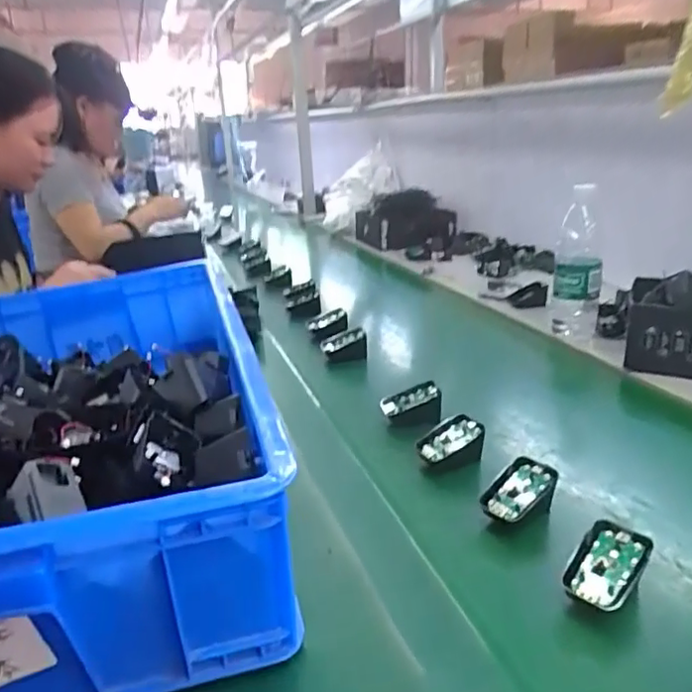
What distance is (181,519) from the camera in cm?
34.0

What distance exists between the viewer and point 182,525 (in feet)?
1.132

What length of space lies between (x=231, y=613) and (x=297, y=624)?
4.6 cm

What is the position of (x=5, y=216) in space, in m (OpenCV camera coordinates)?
(-0.669, -0.254, 1.169)

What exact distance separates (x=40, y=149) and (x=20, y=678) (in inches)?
42.77

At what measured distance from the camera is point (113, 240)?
66.58 inches

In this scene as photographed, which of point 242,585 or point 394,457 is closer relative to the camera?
point 242,585

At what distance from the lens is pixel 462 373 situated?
1712 millimetres

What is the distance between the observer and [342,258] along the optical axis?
1.771 meters

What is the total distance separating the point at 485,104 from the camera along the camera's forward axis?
1801 millimetres

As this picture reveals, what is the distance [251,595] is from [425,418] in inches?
14.36

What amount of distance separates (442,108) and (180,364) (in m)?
1.807

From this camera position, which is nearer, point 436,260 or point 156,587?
point 156,587

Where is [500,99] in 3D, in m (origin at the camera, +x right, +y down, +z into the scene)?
(0.457, -0.730, 1.764)

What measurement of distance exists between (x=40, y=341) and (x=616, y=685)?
2.719 feet

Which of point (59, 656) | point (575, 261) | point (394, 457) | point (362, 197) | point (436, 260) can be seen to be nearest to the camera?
point (59, 656)

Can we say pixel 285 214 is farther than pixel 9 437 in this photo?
Yes

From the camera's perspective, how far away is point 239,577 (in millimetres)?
370

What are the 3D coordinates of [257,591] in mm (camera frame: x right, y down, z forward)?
(-56, 156, 378)

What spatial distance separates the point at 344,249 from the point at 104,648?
1.476 meters

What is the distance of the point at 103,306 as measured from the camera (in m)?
0.918

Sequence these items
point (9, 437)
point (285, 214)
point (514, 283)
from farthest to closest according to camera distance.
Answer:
point (285, 214) → point (514, 283) → point (9, 437)

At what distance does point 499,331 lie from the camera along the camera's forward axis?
1518 millimetres
